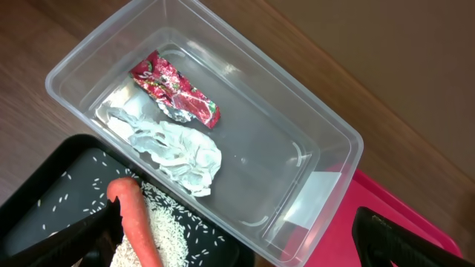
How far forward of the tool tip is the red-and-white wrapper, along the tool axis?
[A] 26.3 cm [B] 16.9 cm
[A] 26.3 cm
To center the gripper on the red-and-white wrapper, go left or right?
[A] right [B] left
[B] left
